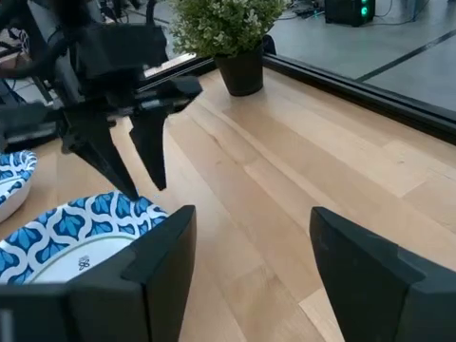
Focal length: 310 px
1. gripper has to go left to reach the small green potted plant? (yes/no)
yes
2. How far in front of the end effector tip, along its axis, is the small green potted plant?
388 mm
